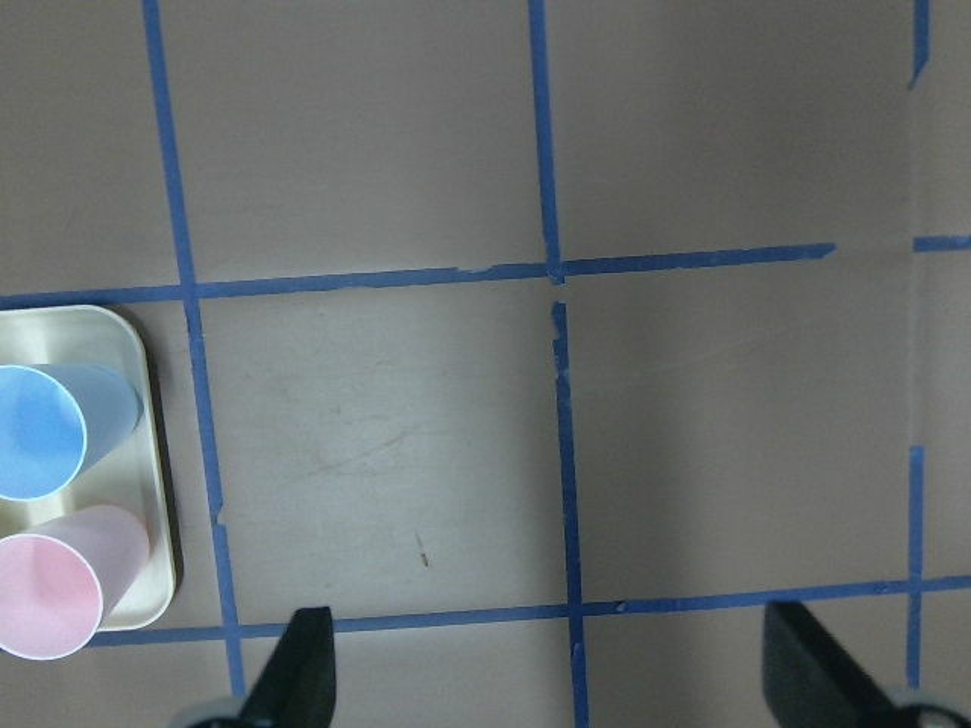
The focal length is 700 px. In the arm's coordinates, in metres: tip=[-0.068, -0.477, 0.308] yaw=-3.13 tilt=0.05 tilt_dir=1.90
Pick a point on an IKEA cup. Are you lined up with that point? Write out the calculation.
IKEA cup: pixel (65, 413)
Where the gripper would land: (501, 380)
Error right in the image ≈ -0.264 m
Error up in the image ≈ -0.008 m
Image right, in the arm's axes = (cos(yaw), sin(yaw)) = (cos(-3.13), sin(-3.13)) = (-1.000, -0.012)
Image up, in the arm's axes = (-sin(yaw), cos(yaw)) = (0.012, -1.000)
Move = error right × image right + error up × image up = -0.264 × (-1.000, -0.012) + (-0.008) × (0.012, -1.000) = (0.264, 0.011) m
New position = tip + move = (-0.068, -0.477) + (0.264, 0.011) = (0.196, -0.466) m
Distance to move = √(0.264² + 0.011²) = 0.264 m
Lined up (within 0.02 m)? 0.264 ≥ 0.02, so no
